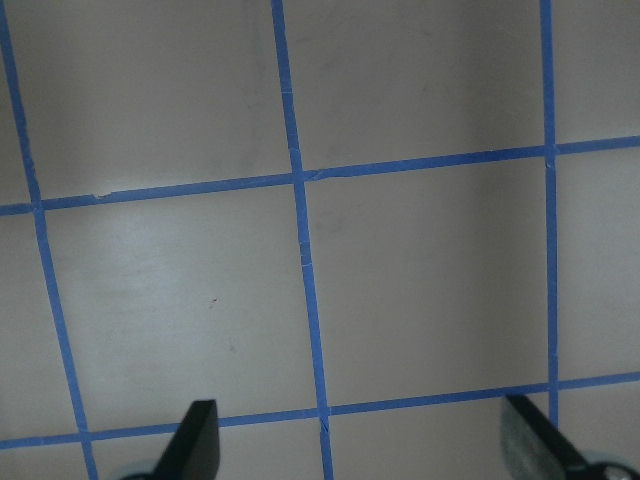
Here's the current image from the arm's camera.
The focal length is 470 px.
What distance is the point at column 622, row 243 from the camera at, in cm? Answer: 45.6cm
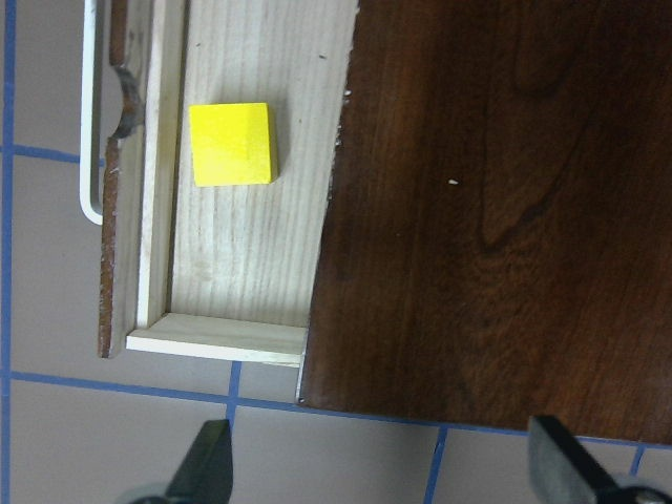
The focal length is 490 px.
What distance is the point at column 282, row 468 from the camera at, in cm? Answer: 55.9cm
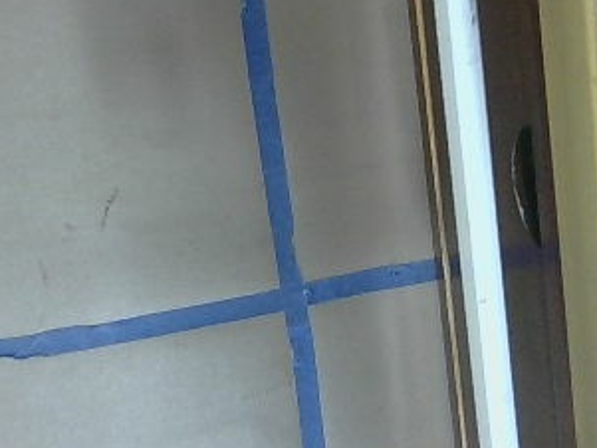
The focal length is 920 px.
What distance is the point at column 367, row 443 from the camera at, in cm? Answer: 41.6cm
